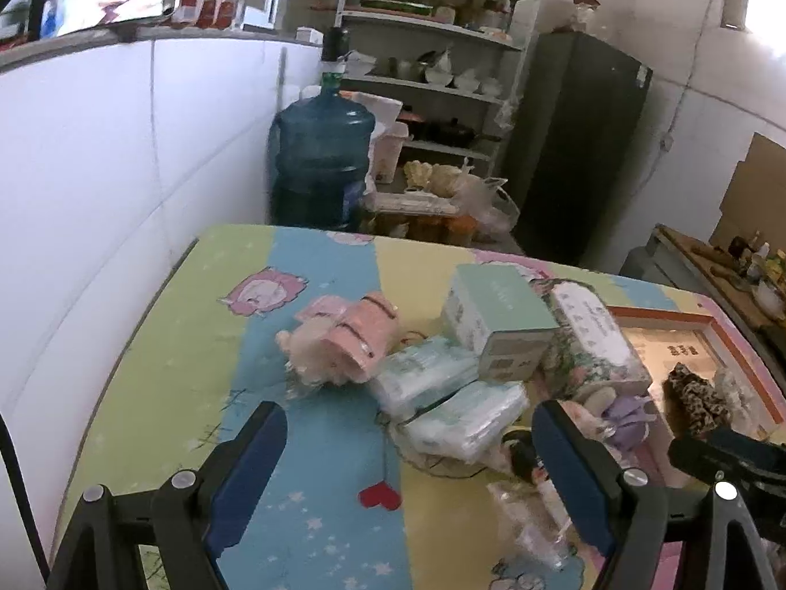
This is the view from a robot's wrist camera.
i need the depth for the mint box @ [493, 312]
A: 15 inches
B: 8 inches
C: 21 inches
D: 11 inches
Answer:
D
